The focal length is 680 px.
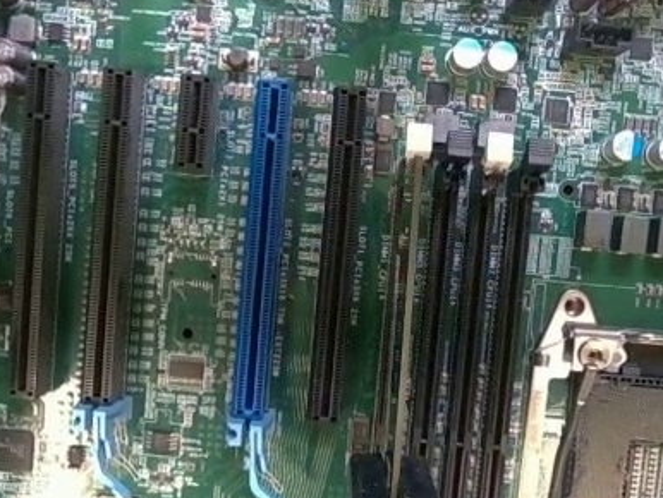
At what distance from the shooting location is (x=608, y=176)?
18.9 centimetres

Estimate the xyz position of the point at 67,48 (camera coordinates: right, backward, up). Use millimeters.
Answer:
(-72, -187, 54)

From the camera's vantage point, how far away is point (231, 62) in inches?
7.28

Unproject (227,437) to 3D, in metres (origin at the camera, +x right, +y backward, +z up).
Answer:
(-0.027, -0.174, -0.049)

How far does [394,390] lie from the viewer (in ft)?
0.614

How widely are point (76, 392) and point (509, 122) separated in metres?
0.140

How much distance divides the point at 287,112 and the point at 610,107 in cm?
8.9

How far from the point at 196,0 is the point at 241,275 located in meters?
0.076

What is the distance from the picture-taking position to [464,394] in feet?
0.608

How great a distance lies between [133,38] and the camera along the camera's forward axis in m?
0.187

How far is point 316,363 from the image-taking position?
18.2 centimetres

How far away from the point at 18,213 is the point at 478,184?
0.410 feet

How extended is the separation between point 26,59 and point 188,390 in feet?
0.325

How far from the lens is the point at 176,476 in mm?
187

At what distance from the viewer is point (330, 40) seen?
18.8cm

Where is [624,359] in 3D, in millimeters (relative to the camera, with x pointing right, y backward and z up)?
(82, -188, -31)

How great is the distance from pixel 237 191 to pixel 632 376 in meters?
0.122

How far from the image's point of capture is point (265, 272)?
0.584ft
